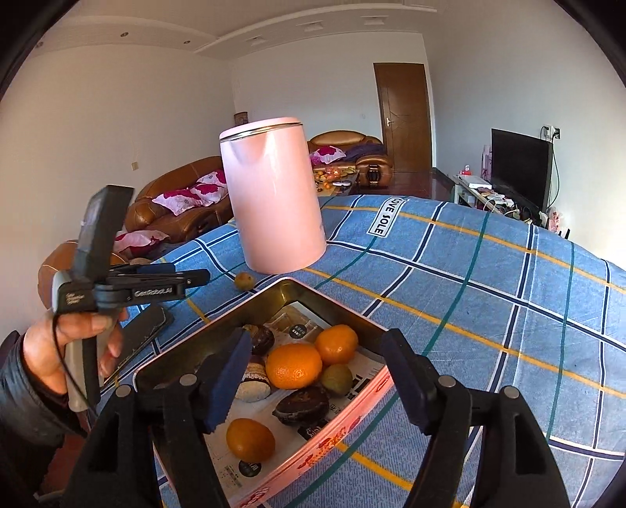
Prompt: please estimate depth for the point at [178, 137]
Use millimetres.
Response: Roughly 2528 mm.

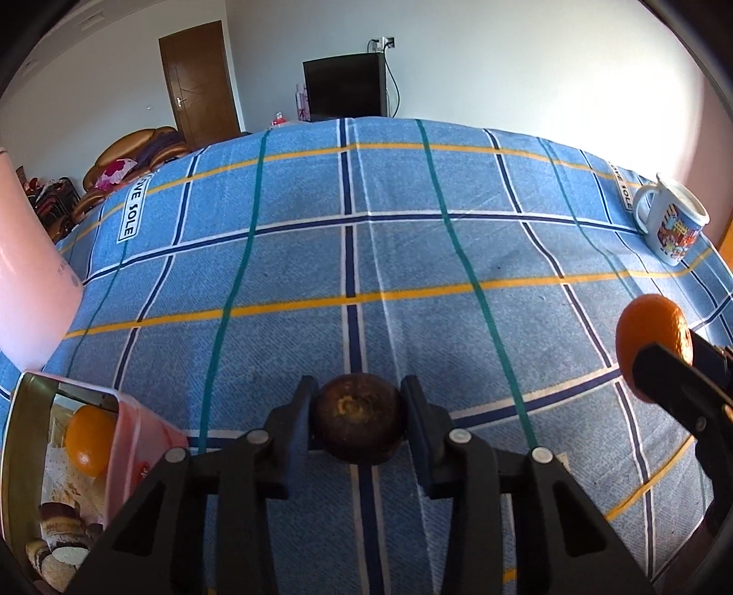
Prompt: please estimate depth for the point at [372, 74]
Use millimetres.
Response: Roughly 1021 mm.

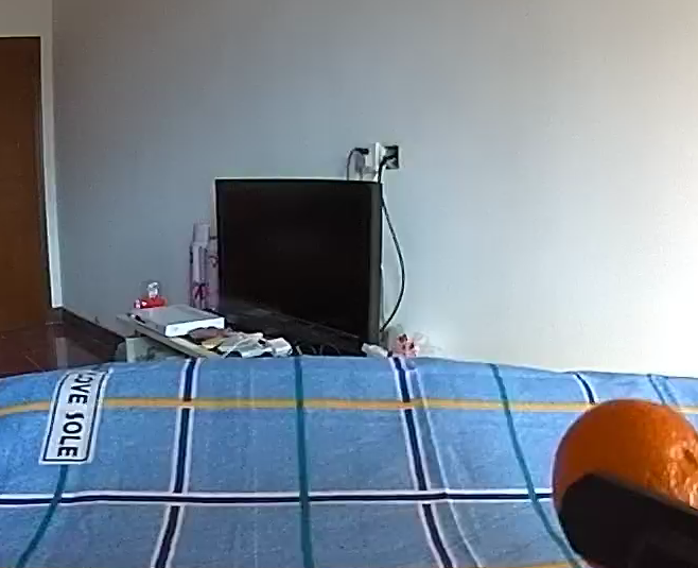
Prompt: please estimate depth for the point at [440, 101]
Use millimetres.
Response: Roughly 1720 mm.

